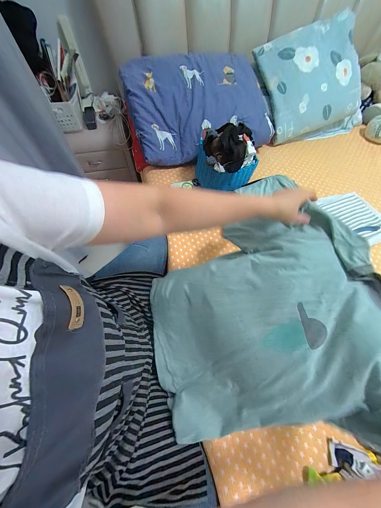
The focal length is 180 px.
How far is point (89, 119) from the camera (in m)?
1.048
